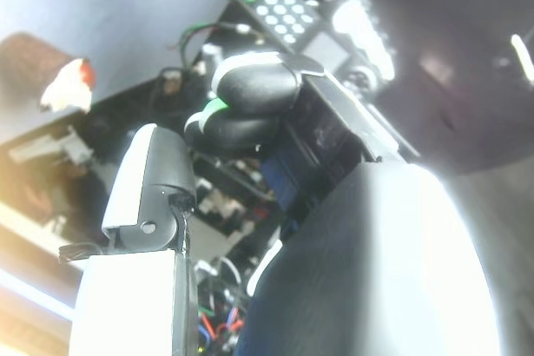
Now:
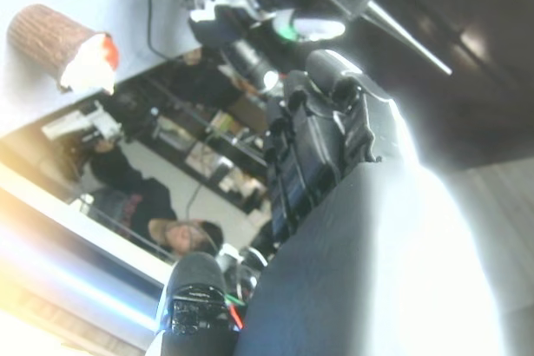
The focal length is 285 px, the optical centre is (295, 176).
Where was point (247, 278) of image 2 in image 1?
[220, 290]
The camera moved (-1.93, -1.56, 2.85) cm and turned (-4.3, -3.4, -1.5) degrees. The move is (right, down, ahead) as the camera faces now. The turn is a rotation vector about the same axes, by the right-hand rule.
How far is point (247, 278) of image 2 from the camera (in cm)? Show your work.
In image 1: (220, 290)
Lens distortion: small
With the camera's turn undone = (220, 290) rotated by (4.3, 3.4, 1.5) degrees = (237, 263)
Disparity in y = 263 - 278 = -15 px
Pixels from centre = 263 - 176 = 87 px
Depth = (focal length × move down - pixels from centre × move ahead) / disparity = (285 × (-1.56) - 87 × 2.85) / (-15) = (-444.6 - 247.95) / (-15) = -692.55 / (-15) = 46.2 cm
